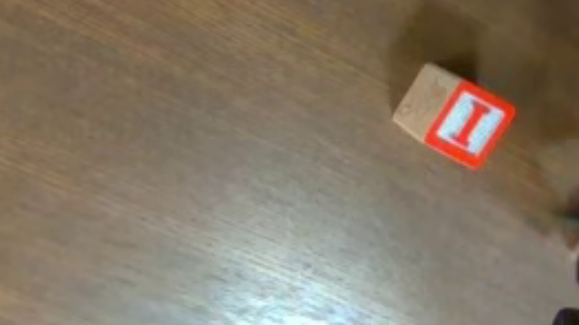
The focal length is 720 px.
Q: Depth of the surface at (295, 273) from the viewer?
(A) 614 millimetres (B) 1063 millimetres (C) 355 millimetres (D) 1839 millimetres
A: C
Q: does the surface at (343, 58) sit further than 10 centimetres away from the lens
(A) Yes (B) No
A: A
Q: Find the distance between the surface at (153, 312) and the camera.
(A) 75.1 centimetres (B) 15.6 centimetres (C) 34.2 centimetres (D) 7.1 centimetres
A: C
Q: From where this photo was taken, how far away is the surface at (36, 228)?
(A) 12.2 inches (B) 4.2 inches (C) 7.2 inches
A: A
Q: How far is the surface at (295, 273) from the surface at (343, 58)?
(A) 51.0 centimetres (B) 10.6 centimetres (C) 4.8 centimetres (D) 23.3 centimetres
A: B
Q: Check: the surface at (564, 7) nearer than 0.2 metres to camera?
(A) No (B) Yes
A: A
